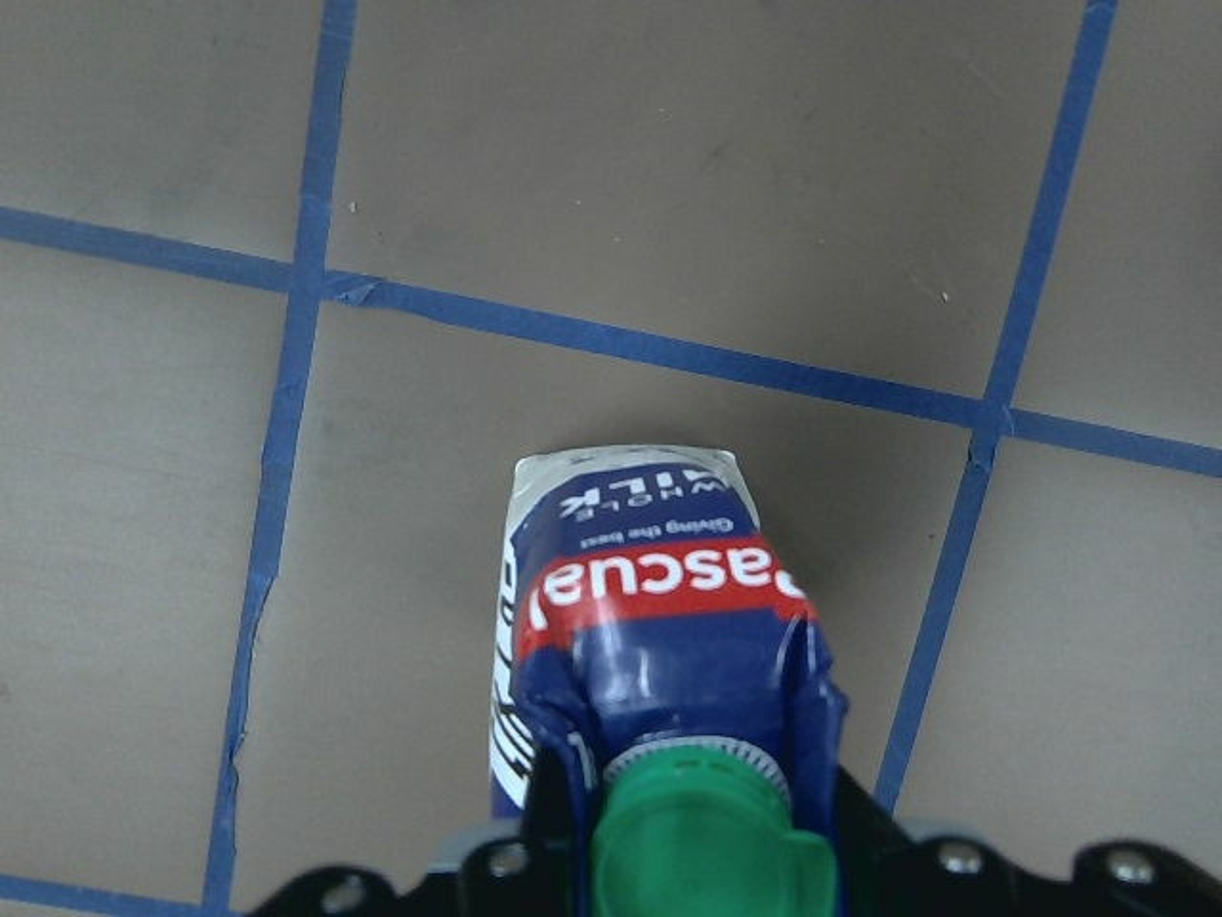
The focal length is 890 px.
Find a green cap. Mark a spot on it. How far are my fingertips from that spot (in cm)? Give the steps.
Where the fingertips would meet: pixel (680, 778), depth ≈ 16.0 cm
Green cap: pixel (692, 843), depth ≈ 12.6 cm
Ahead = object depth − fingertip depth = 12.6 − 16.0 = -3.4 cm
Right of the fingertips ≈ -0.1 cm
Down from the fingertips ≈ -0.3 cm
Straight-line distance = √(ahead² + right² + down²) = √((-3.4)² + (-0.1)² + (-0.3)²) = 3.4 cm
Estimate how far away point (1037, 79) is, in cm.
28.9
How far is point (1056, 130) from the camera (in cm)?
29.2
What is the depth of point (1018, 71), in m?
0.288
